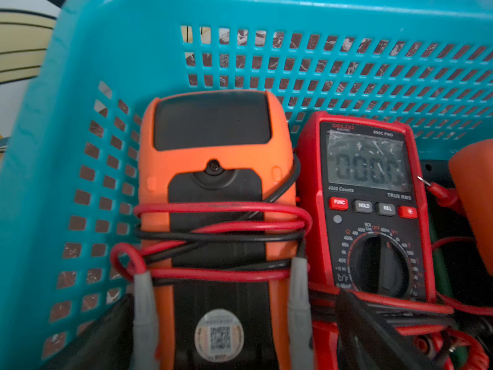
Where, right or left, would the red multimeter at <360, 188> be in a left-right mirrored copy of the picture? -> left
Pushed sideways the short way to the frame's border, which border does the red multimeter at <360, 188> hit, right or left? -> right
